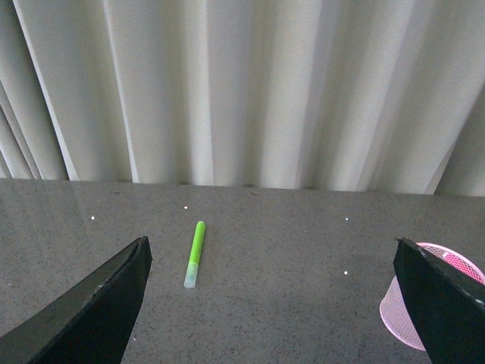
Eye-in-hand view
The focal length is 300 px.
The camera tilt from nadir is 58 degrees.
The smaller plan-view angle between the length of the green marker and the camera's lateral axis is 89 degrees.
